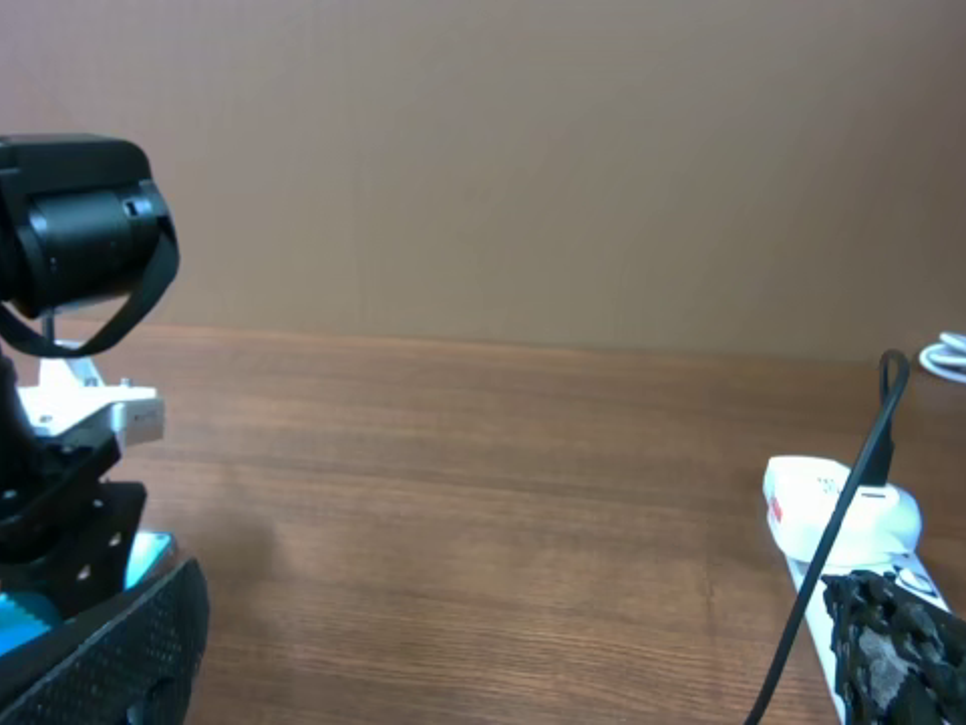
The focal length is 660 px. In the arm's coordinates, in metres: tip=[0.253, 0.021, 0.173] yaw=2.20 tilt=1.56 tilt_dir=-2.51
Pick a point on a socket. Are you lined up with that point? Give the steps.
Socket: at (826, 498)
Where the gripper would land if lowered straight down: below the image
Offset right in the image ~ 0.158 m
Offset up in the image ~ 0.203 m
Image right, in the arm's axes = (cos(yaw), sin(yaw)) = (cos(2.20), sin(2.20)) = (-0.589, 0.808)
Image up, in the arm's axes = (-sin(yaw), cos(yaw)) = (-0.808, -0.589)
Move = offset right * image right + offset up * image up = 0.158 * (-0.589, 0.808) + 0.203 * (-0.808, -0.589) = (-0.257, 0.008) m
Goal = tip + move = (0.253, 0.021) + (-0.257, 0.008) = (-0.004, 0.029) m
Length of the move = sqrt((-0.257)**2 + 0.008**2) = 0.257 m
Lined up (within 0.02 m)? 0.257 >= 0.02, so no
